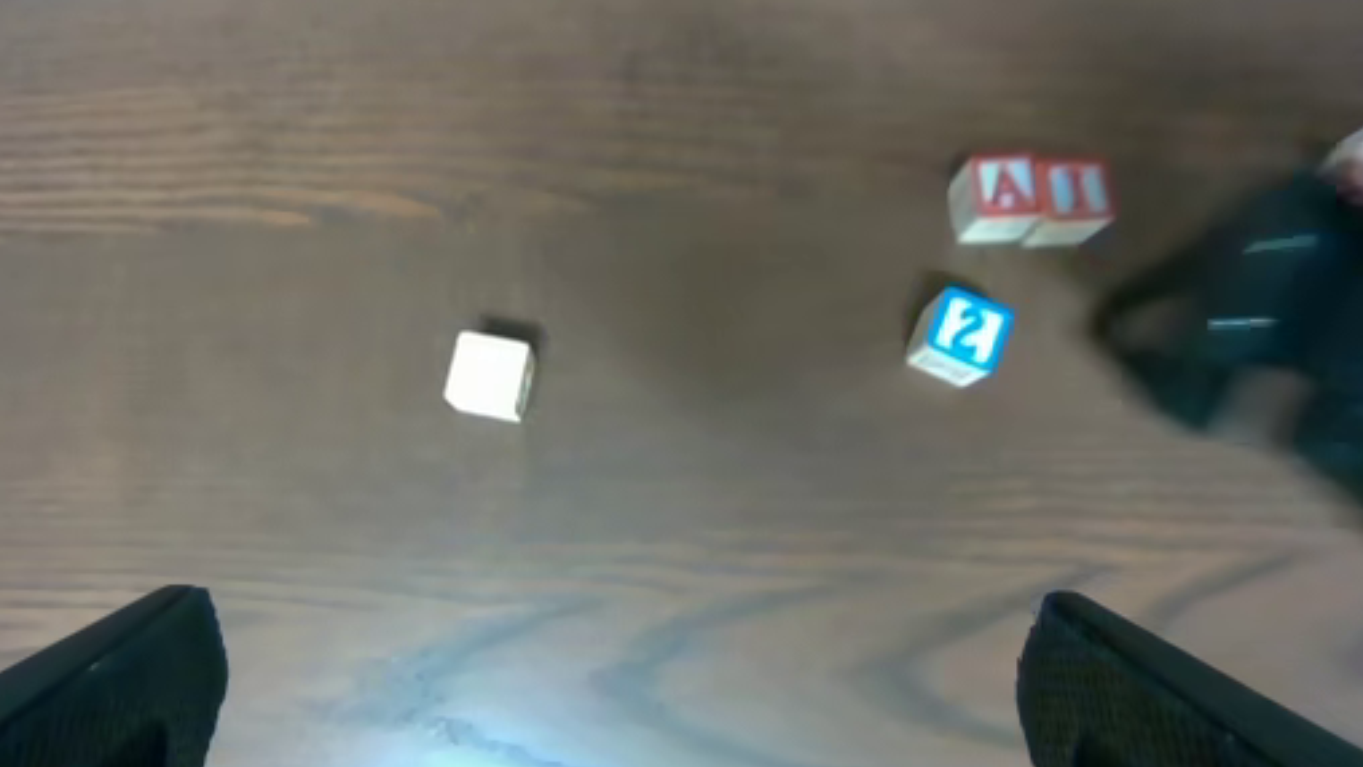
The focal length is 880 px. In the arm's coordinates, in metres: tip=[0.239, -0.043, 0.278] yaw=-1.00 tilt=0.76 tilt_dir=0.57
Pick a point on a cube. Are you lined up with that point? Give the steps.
Cube: at (961, 333)
Spot straight below the gripper: (613, 605)
Gap right in the picture ≈ 0.147 m
Gap up in the picture ≈ 0.111 m
Picture right, in the arm's axes = (cos(yaw), sin(yaw)) = (cos(-1.00), sin(-1.00)) = (0.540, -0.841)
Picture up, in the arm's axes = (-sin(yaw), cos(yaw)) = (0.841, 0.540)
Move = gap right · picture right + gap up · picture up = 0.147 · (0.540, -0.841) + 0.111 · (0.841, 0.540) = (0.173, -0.064) m
New position = tip + move = (0.239, -0.043) + (0.173, -0.064) = (0.412, -0.107) m
Length of the move = √(0.173² + (-0.064)²) = 0.184 m
Lined up (within 0.02 m)? 0.184 ≥ 0.02, so no
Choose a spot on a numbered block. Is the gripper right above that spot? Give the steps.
Numbered block: at (489, 379)
Spot straight below the gripper: (613, 605)
Gap right in the picture ≈ -0.053 m
Gap up in the picture ≈ 0.092 m
Picture right, in the arm's axes = (cos(yaw), sin(yaw)) = (cos(-1.00), sin(-1.00)) = (0.540, -0.841)
Picture up, in the arm's axes = (-sin(yaw), cos(yaw)) = (0.841, 0.540)
Move = gap right · picture right + gap up · picture up = -0.053 · (0.540, -0.841) + 0.092 · (0.841, 0.540) = (0.049, 0.094) m
New position = tip + move = (0.239, -0.043) + (0.049, 0.094) = (0.288, 0.051) m
Length of the move = √(0.049² + 0.094²) = 0.106 m
Lined up (within 0.02 m)? 0.106 ≥ 0.02, so no
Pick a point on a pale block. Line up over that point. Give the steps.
Pale block: at (1074, 178)
Spot straight below the gripper: (613, 605)
Gap right in the picture ≈ 0.205 m
Gap up in the picture ≈ 0.182 m
Picture right, in the arm's axes = (cos(yaw), sin(yaw)) = (cos(-1.00), sin(-1.00)) = (0.540, -0.841)
Picture up, in the arm's axes = (-sin(yaw), cos(yaw)) = (0.841, 0.540)
Move = gap right · picture right + gap up · picture up = 0.205 · (0.540, -0.841) + 0.182 · (0.841, 0.540) = (0.264, -0.074) m
New position = tip + move = (0.239, -0.043) + (0.264, -0.074) = (0.503, -0.117) m
Length of the move = √(0.264² + (-0.074)²) = 0.274 m
Lined up before moving (within 0.02 m)? 0.274 ≥ 0.02, so no
